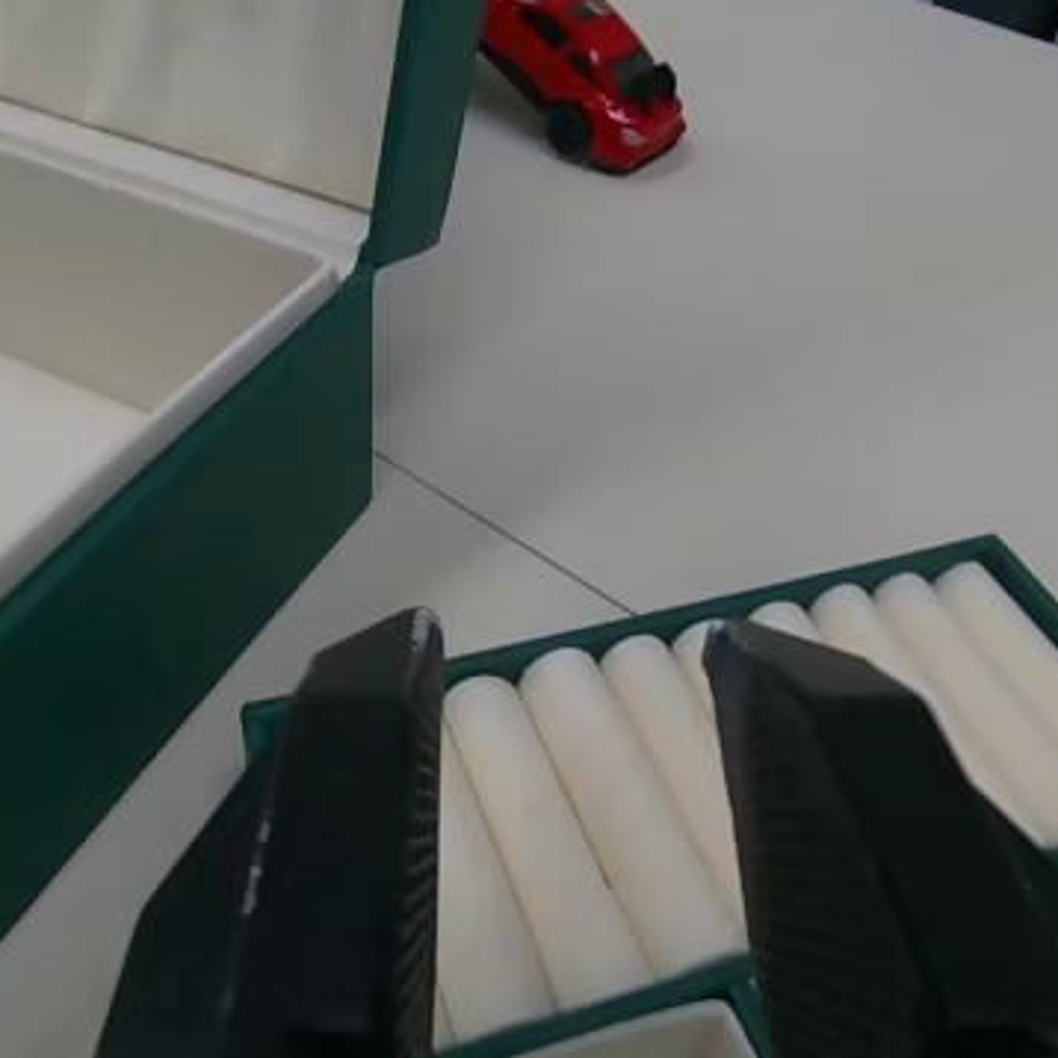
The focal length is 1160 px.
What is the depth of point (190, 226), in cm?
22.7
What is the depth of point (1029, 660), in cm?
21.9
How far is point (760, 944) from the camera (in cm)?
8.6
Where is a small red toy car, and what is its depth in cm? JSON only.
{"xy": [557, 39], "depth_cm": 36.7}
